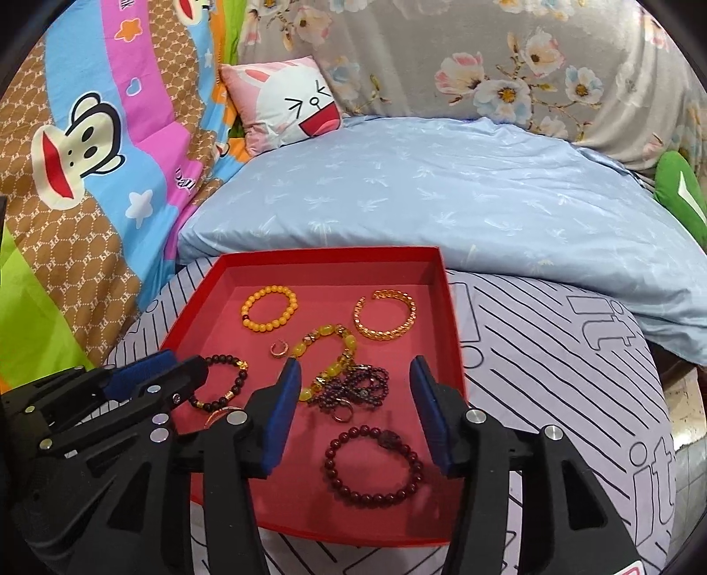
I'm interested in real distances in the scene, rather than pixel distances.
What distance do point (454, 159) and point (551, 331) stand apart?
422 mm

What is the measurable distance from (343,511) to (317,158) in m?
0.632

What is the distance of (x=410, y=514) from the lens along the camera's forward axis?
0.431 feet

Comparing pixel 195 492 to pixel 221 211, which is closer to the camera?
pixel 195 492

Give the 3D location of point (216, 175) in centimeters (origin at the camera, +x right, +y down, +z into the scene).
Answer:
(-31.2, -27.5, 51.7)

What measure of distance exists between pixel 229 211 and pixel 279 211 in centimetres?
10.7

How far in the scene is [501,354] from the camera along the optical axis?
21.2 cm

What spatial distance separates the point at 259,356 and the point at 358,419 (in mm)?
110

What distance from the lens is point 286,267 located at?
288 millimetres

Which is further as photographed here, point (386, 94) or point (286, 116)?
point (386, 94)

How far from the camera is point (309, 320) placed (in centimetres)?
26.5

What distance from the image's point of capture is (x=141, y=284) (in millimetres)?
317

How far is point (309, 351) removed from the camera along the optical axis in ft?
0.784

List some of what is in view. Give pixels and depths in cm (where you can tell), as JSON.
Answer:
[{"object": "small hoop earring", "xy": [279, 347]}, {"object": "gold cuff", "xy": [385, 313], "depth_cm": 26.1}, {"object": "dark red bead bracelet", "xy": [374, 460]}, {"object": "orange bead bracelet", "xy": [268, 307]}, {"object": "pale blue quilt", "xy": [420, 194], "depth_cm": 37.4}, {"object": "yellow stone bracelet", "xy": [329, 358]}]

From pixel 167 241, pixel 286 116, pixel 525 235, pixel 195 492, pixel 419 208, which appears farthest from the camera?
pixel 286 116

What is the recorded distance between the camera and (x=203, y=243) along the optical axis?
386mm

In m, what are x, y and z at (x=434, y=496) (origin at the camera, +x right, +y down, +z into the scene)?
(0.051, 0.129, 0.138)

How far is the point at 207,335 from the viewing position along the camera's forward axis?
10.25 inches
